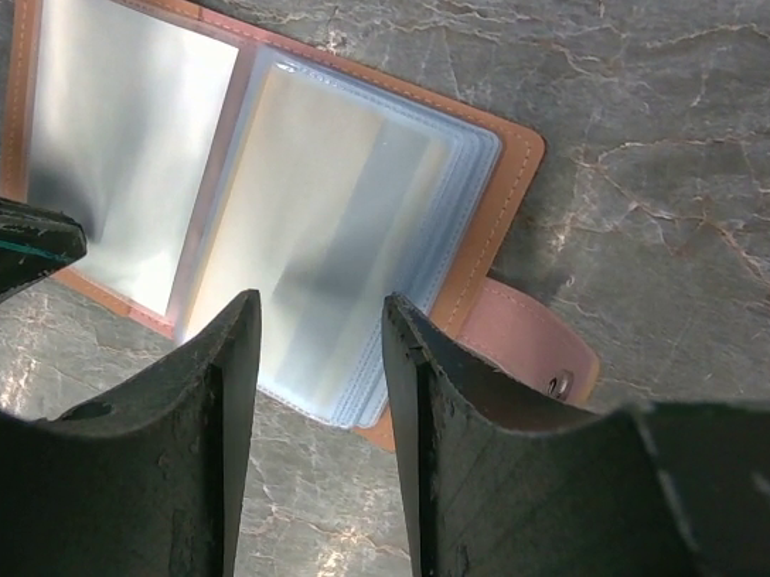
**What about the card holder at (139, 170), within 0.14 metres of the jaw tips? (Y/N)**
Y

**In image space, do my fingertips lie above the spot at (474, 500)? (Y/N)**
Y

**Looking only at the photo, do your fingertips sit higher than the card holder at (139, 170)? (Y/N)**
N

